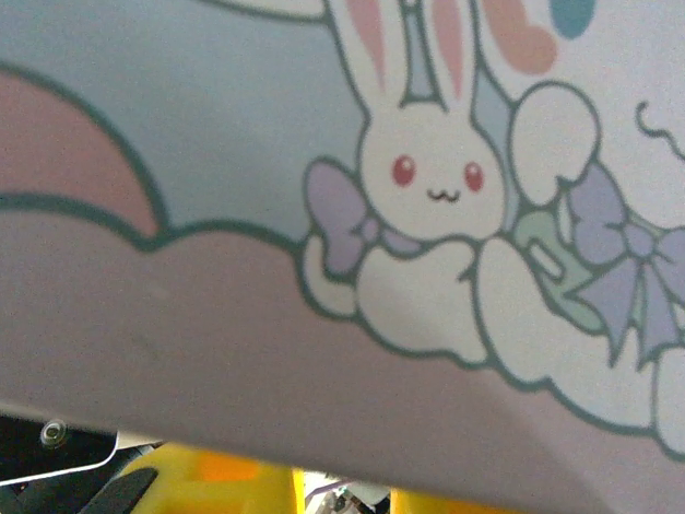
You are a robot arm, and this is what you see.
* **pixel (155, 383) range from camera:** 0.040 m
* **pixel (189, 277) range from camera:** 0.041 m
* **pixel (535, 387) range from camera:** 0.051 m
